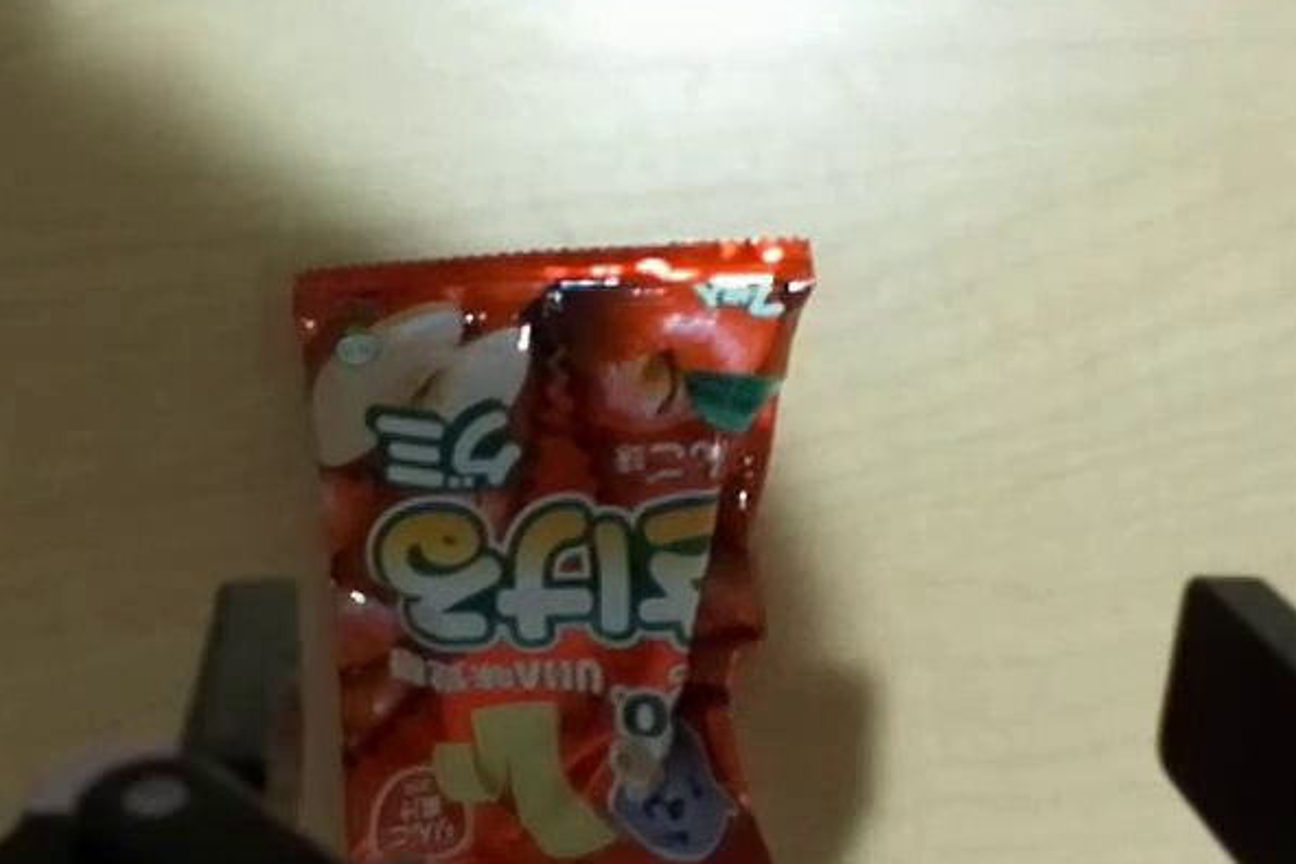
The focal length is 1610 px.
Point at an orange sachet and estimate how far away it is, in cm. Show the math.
Location: (546, 593)
Edge pixels: (332, 617), (758, 591)
Apparent span = sqrt((758 - 332)^2 + (617 - 591)^2) = 427 px
Physical span ≈ 9.0 cm
Distance from the camera = focal length * physical span / apparent span = 1610 * 9.0 / 427 = 33.9 cm
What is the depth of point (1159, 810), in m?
0.344
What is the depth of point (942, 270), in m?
0.324
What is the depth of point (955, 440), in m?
0.330
